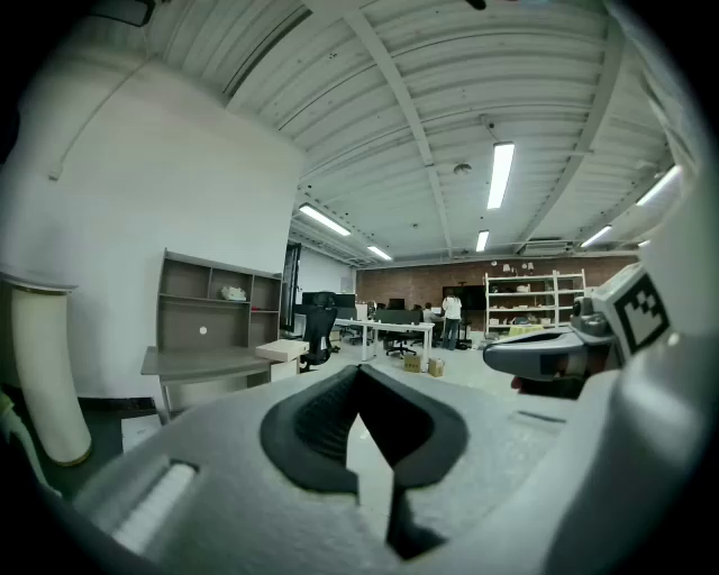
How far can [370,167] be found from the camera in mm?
2008

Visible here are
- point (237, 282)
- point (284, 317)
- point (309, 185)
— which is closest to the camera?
point (237, 282)

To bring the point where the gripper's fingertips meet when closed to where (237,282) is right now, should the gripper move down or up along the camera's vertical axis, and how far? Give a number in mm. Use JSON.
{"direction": "up", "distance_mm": 61}

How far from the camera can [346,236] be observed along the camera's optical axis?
4.343 m

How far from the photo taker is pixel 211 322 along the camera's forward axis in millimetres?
949

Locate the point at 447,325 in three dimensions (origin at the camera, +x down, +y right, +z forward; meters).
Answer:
(1.073, 2.229, 4.027)

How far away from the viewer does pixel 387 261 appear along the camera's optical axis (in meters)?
5.619

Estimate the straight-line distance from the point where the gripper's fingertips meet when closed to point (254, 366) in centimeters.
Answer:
103.1

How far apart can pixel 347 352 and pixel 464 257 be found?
432.0 centimetres

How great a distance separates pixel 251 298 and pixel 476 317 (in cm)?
540.8

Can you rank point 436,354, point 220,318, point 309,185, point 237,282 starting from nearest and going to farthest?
point 220,318 → point 237,282 → point 309,185 → point 436,354

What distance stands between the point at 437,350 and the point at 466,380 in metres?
1.700

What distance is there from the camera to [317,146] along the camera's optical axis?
165.4cm

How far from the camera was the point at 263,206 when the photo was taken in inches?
51.42

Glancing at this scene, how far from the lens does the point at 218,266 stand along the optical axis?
926mm

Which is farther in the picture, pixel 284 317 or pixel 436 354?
pixel 284 317

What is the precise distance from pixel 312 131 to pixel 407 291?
15.668 feet

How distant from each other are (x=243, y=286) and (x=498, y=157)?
8.404 feet

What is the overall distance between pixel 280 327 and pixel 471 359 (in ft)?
14.485

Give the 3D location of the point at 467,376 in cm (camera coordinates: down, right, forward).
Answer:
(146.0, 166.9, 220.1)

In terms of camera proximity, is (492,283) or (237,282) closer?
(237,282)

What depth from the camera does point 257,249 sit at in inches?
50.47

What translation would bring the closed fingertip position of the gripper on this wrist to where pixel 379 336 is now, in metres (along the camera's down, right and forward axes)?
(1.444, 0.509, 4.552)

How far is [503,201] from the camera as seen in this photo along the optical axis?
223.2 centimetres

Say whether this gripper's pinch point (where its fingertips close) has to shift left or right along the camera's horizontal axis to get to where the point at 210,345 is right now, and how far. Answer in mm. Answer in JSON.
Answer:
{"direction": "left", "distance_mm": 1060}

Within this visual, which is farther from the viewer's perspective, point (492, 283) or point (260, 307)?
point (492, 283)

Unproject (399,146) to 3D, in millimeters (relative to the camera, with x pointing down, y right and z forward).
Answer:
(-1540, 432, 1581)
